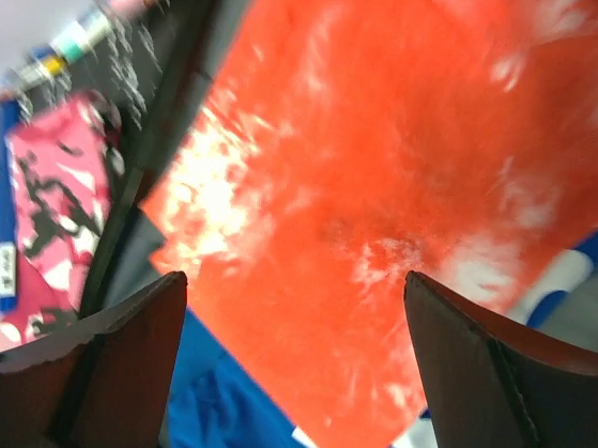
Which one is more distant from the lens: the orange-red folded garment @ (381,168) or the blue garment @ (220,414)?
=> My answer is the blue garment.
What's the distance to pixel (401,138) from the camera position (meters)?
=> It's about 0.219 m away.
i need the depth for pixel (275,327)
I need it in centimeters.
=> I'd estimate 24.4 cm.
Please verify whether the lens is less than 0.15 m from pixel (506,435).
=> yes
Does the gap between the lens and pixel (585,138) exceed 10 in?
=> no
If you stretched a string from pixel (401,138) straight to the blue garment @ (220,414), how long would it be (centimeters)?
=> About 22.0 cm apart.
